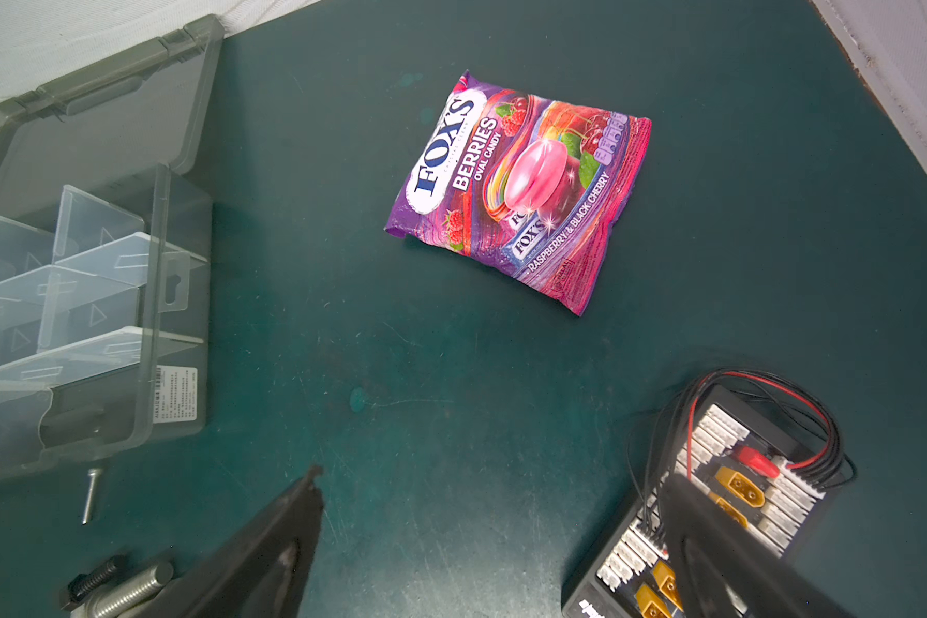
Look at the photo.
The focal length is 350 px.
Starting at the gripper's fingertips, how far do you go along each camera axis (x right, y forward, z up) to get to the thin screw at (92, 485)? Answer in cm as x, y, z. (-29.4, 16.5, -7.9)
